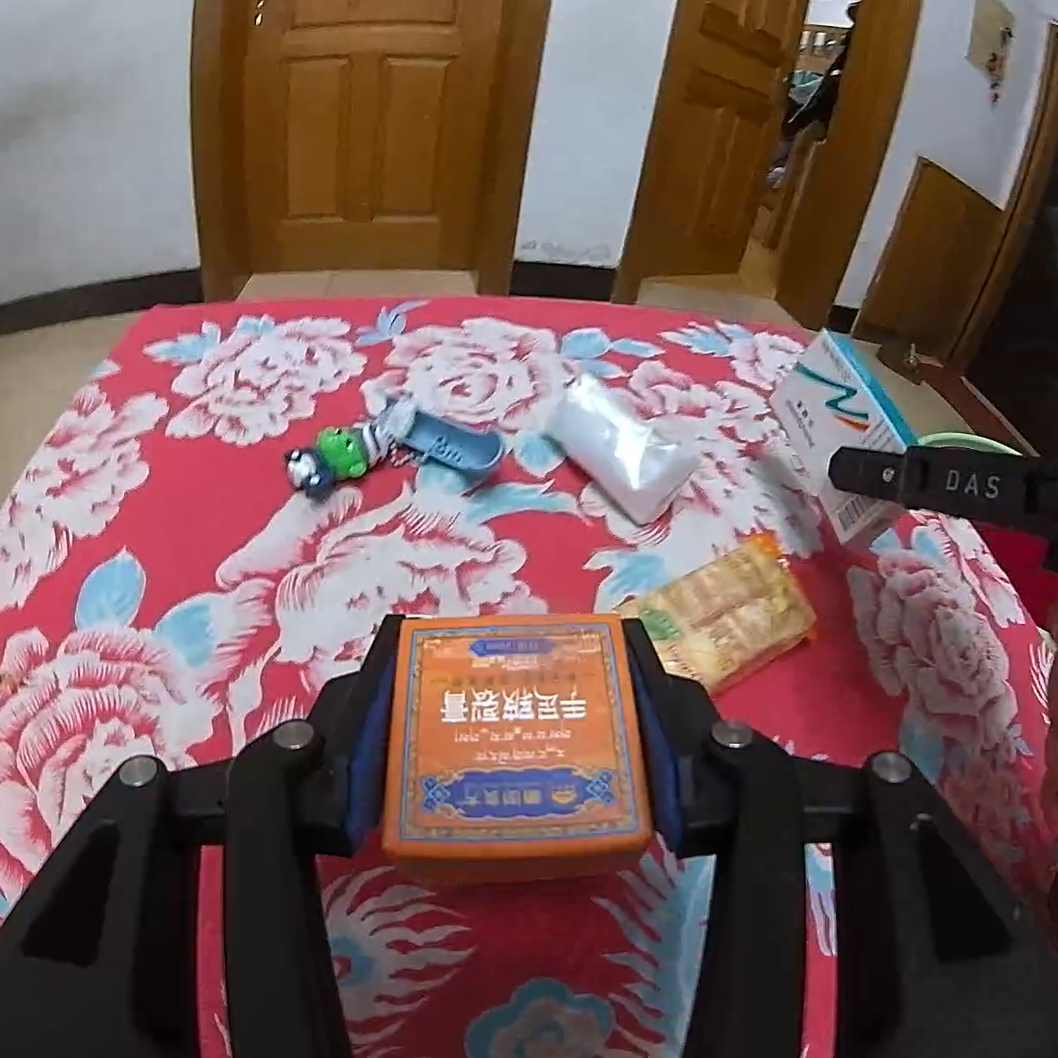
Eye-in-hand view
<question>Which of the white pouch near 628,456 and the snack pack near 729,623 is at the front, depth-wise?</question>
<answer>The snack pack.</answer>
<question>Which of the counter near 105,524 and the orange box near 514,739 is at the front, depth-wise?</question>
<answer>The orange box.</answer>
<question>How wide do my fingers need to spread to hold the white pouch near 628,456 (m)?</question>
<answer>0.033 metres.</answer>
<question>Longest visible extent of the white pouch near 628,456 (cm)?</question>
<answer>6.7 centimetres.</answer>
